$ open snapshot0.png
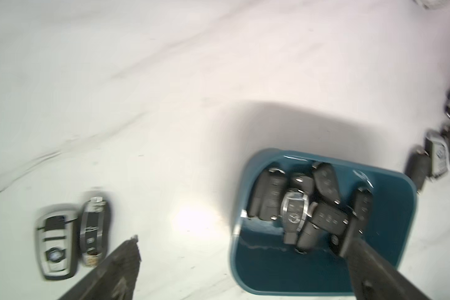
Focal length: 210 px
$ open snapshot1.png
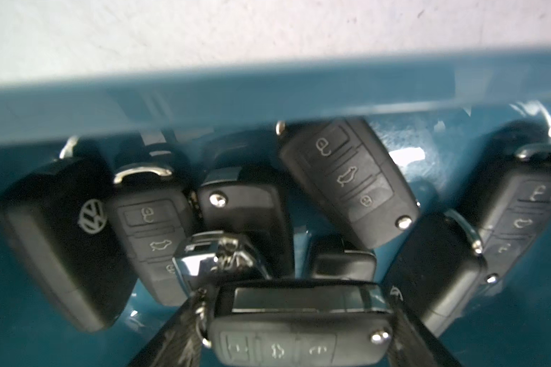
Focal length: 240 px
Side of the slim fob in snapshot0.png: right.
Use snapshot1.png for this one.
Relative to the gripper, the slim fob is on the left.
